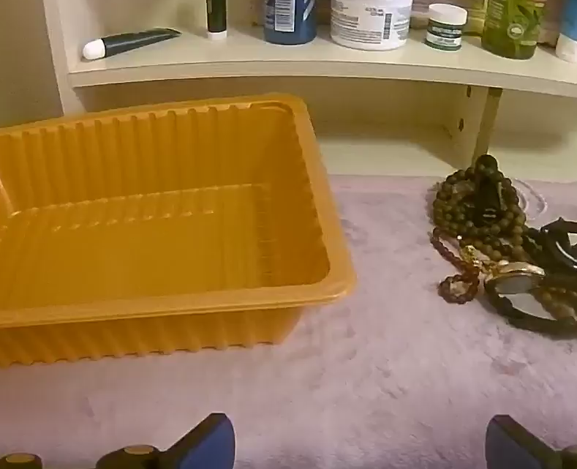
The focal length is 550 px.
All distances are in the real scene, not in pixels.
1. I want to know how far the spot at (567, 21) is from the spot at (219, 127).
About 30.8 cm
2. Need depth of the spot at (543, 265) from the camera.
About 33.7 cm
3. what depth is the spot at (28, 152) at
About 38.5 cm
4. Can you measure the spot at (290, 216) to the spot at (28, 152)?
About 21.3 cm
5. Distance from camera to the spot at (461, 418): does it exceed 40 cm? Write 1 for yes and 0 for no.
0
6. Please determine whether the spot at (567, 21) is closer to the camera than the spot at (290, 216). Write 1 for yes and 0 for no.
0
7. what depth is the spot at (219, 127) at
About 40.1 cm
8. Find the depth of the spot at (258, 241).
About 37.3 cm
